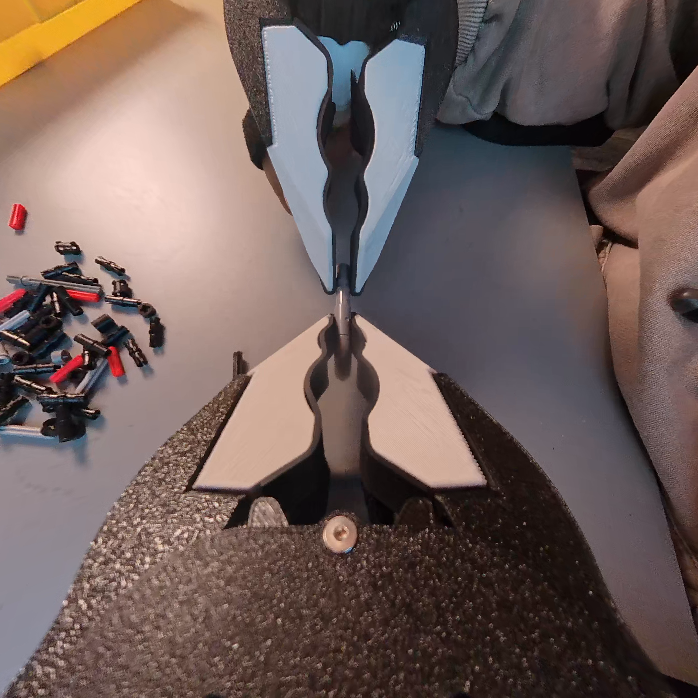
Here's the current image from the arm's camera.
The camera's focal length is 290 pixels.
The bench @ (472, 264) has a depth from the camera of 0.21 meters.
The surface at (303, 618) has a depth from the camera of 0.04 meters.
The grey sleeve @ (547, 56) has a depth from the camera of 0.21 meters.
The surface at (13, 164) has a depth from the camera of 0.18 meters.
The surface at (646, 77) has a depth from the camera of 0.23 meters.
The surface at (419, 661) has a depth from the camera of 0.04 meters.
